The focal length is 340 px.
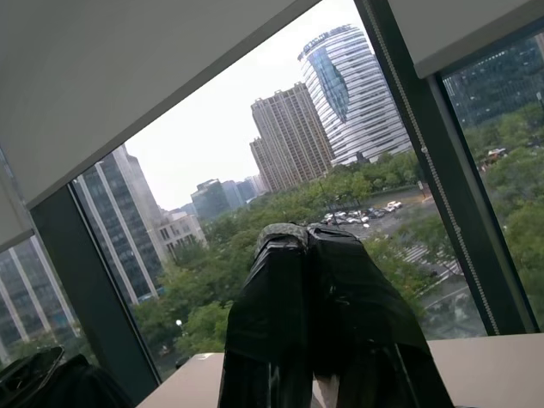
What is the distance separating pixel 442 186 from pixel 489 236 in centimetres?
12.0

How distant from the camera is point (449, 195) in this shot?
2.098ft

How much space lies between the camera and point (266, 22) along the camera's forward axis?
728 millimetres

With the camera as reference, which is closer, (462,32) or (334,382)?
(334,382)

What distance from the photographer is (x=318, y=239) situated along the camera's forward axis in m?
0.082

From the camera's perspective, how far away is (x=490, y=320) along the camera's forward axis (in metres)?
0.634

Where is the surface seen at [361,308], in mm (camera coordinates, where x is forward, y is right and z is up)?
(60, 16, -19)

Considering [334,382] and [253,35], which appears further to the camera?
[253,35]

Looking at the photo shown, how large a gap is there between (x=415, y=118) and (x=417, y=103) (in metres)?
0.028

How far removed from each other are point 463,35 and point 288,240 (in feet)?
2.058

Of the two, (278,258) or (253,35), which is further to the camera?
(253,35)

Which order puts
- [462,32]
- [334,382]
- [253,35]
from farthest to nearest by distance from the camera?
[253,35]
[462,32]
[334,382]

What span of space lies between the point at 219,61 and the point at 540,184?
2.476 ft

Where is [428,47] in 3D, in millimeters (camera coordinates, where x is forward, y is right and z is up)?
(584, 271, 271)

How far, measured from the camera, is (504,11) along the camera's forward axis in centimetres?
50.7

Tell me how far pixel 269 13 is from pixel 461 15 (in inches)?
14.64

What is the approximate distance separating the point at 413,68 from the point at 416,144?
145 millimetres

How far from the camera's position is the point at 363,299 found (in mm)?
62

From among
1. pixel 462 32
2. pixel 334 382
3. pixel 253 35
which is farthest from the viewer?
pixel 253 35

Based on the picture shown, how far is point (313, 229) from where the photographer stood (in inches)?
3.60

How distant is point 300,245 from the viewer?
0.081 meters

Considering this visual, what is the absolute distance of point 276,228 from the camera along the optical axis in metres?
0.096

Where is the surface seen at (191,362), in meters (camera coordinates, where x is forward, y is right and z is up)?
(0.810, -0.195, -0.386)
